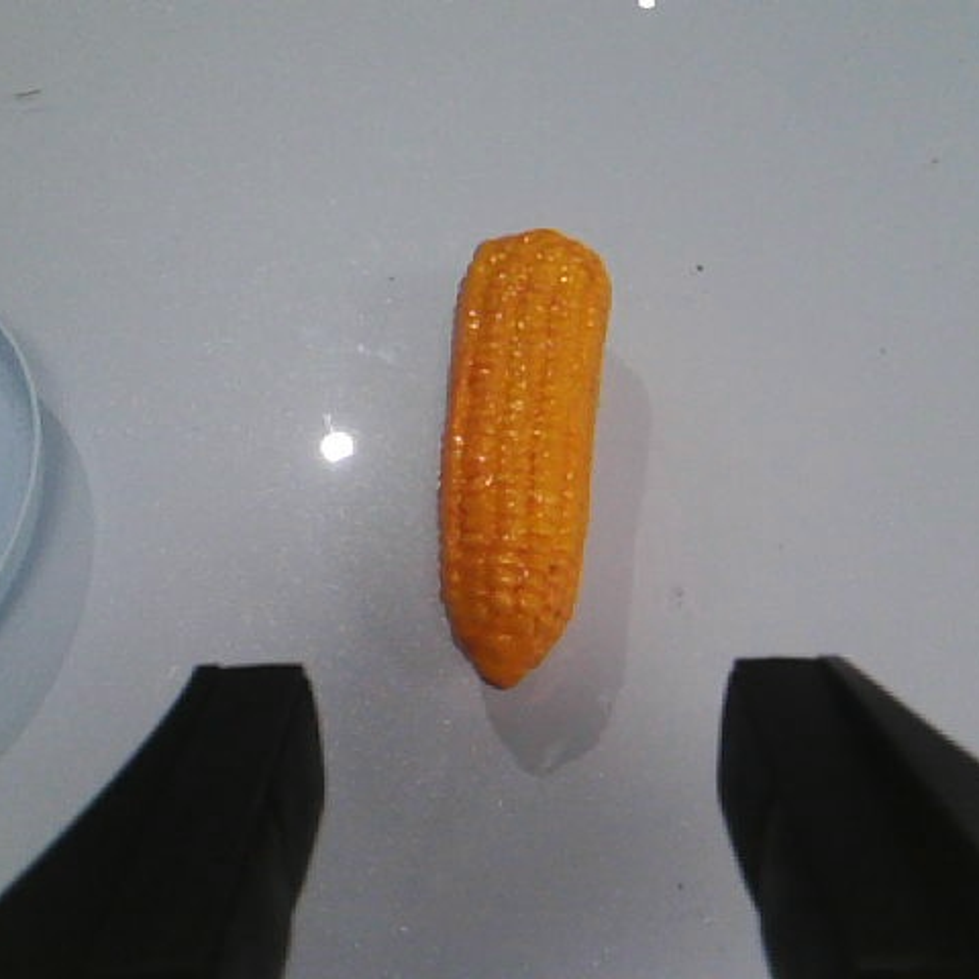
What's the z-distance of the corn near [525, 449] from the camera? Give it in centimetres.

26.4 cm

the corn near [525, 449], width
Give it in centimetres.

4.2 cm

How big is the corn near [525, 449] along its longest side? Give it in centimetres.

13.4 cm

